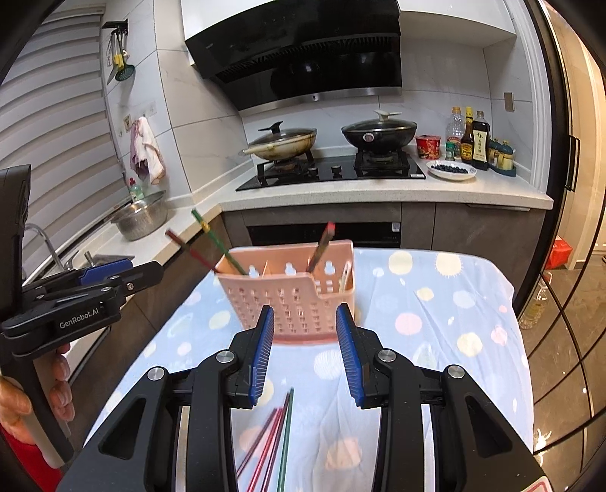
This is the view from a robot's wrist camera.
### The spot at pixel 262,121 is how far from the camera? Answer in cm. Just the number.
119.0

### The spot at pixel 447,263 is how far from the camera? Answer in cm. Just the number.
43.1

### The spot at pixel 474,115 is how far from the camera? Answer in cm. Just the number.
74.1

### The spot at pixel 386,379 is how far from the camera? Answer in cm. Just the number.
7.0

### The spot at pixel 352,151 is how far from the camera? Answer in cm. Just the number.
116.4

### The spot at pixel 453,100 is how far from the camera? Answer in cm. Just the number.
83.5

